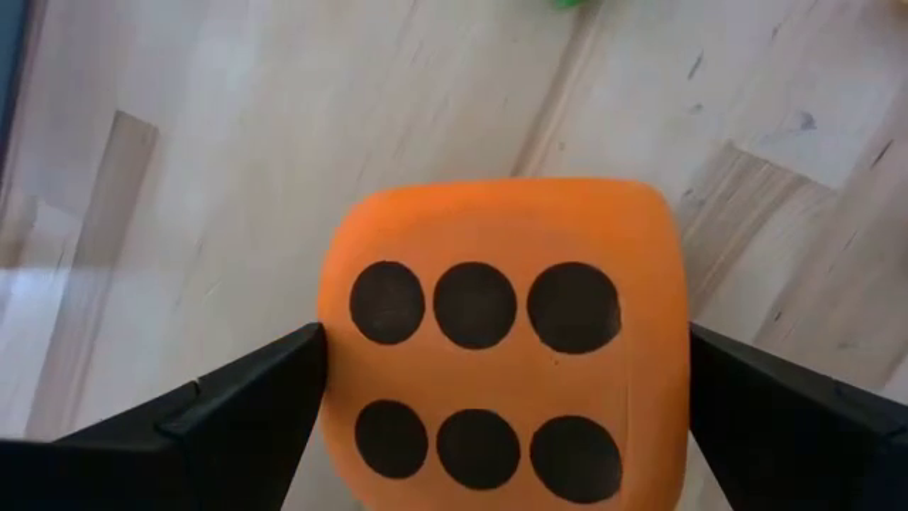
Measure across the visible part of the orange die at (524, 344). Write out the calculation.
Real size ≈ 7.3 cm
Edge pixels: (329, 344), (687, 344)
Size in pixels = 687 − 329 = 358 px
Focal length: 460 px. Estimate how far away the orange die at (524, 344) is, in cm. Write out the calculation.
Distance from the camera = focal length × real size ÷ size in pixels = 460 × 7.3 ÷ 358 = 9.4 cm
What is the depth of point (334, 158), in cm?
17.0
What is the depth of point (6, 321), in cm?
20.5
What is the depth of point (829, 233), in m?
0.146
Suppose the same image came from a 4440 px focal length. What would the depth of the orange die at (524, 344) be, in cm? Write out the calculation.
Distance from the camera = focal length × real size ÷ size in pixels = 4440 × 7.3 ÷ 358 = 90.5 cm
